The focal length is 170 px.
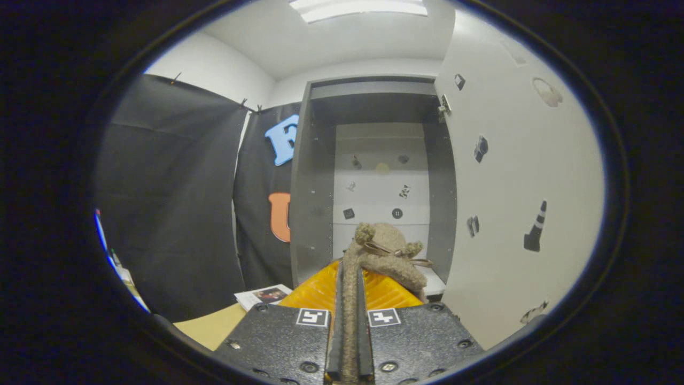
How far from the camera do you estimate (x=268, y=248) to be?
85.3 centimetres

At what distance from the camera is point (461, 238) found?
28.0 cm

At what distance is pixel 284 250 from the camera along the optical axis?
83.3cm

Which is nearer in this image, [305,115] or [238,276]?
[305,115]

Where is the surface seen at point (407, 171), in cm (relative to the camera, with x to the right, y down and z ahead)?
(22.2, -9.4, 59.6)

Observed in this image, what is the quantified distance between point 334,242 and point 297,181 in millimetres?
339

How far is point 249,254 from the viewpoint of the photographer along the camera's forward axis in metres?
0.878

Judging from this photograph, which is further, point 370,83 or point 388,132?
point 388,132

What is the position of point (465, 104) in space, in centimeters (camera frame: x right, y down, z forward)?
(21.3, -18.6, 20.8)

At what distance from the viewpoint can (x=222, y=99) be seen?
759 mm

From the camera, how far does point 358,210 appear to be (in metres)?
0.612

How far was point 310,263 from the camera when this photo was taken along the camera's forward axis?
0.398m

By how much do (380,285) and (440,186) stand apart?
0.446 m

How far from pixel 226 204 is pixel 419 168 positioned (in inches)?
42.26

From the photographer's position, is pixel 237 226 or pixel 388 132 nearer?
pixel 388 132

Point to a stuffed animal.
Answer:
[387,251]

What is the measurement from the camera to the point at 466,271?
22.9 centimetres

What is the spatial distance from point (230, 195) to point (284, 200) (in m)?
0.409
